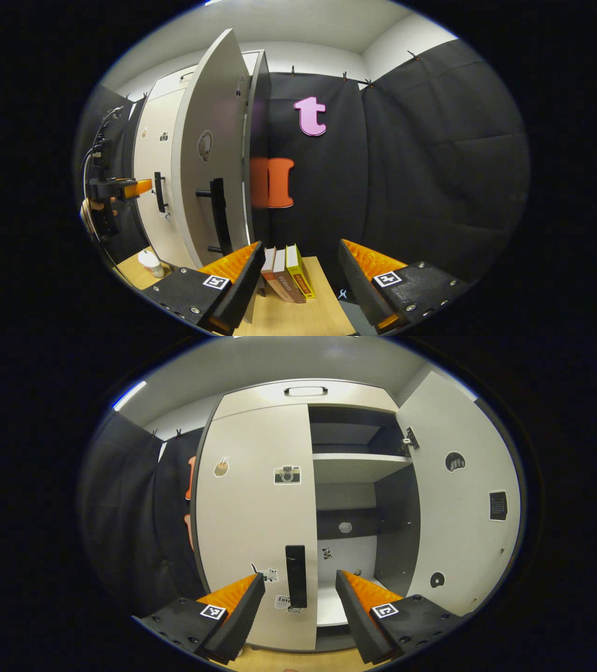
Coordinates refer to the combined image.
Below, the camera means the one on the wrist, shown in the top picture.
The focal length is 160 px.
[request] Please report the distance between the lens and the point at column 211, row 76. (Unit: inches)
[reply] 3.0 in from the camera.
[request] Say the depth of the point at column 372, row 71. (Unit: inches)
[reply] Roughly 24.2 in.
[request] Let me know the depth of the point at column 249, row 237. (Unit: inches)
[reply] Somewhere near 6.8 in.
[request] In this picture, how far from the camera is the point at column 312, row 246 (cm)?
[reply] It's 37.7 cm away.
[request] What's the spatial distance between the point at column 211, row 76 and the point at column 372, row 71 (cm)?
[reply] Just about 88.3 cm.
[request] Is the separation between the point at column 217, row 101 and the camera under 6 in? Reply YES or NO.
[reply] YES
